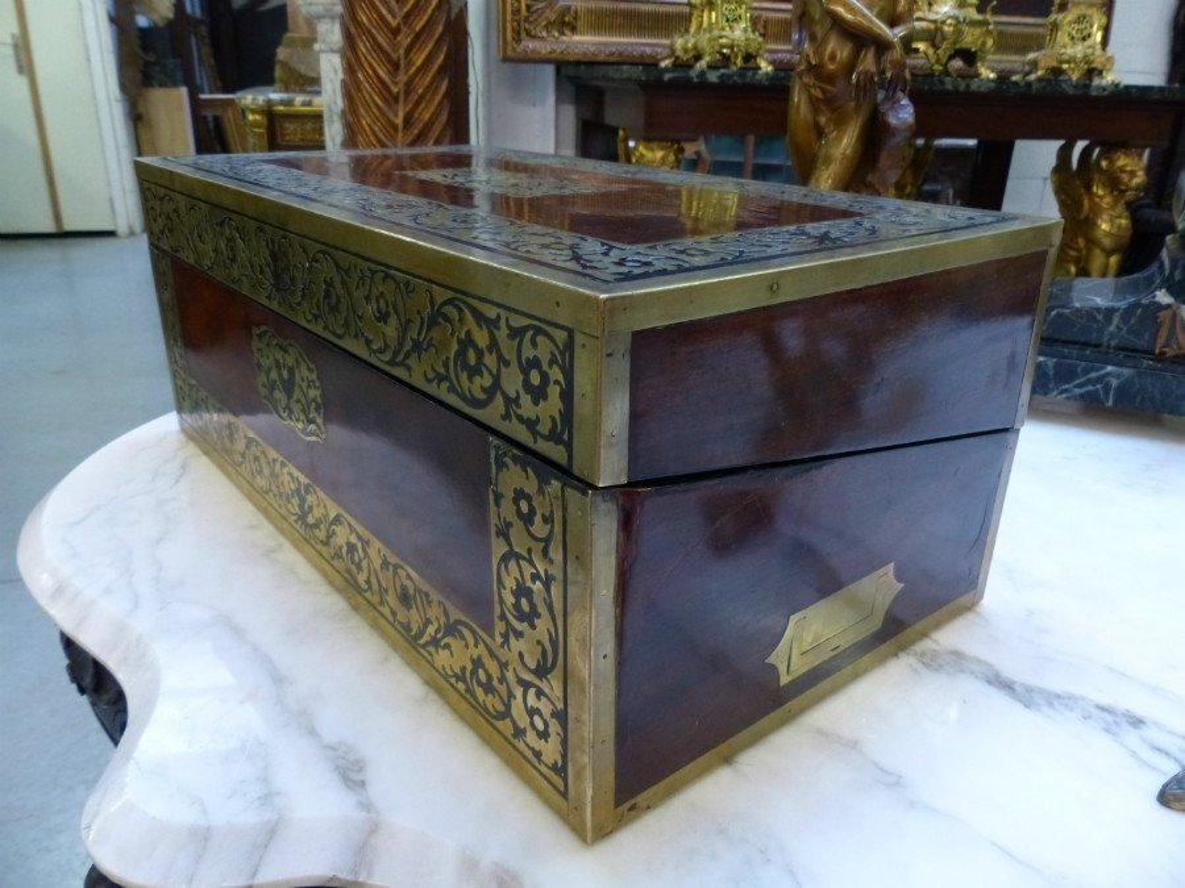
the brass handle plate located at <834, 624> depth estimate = 25.7 in
